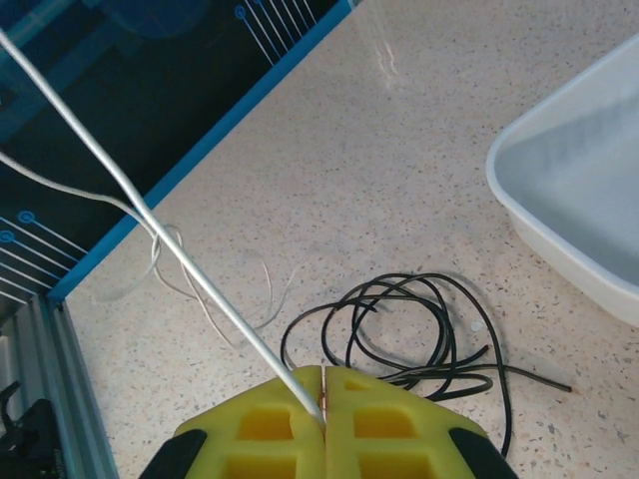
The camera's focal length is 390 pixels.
Of pixel x=562, y=58 and pixel x=216, y=242, nearest the camera position is pixel x=562, y=58.
The 3D distance between pixel x=562, y=58 and pixel x=86, y=278 comes to 62.0 cm.
Measured from the camera, pixel x=86, y=278 is 53.7 cm away.
Between pixel x=162, y=221 and pixel x=175, y=427, the distance is 28.8 cm.
When pixel x=40, y=155 and pixel x=436, y=257 are compared by distance to the camera, the closer is pixel x=436, y=257.
The real-world distance between pixel x=216, y=242 and pixel x=436, y=257 is approximately 25.4 cm.
Pixel x=162, y=221 appears at a camera distance of 53.0 cm.
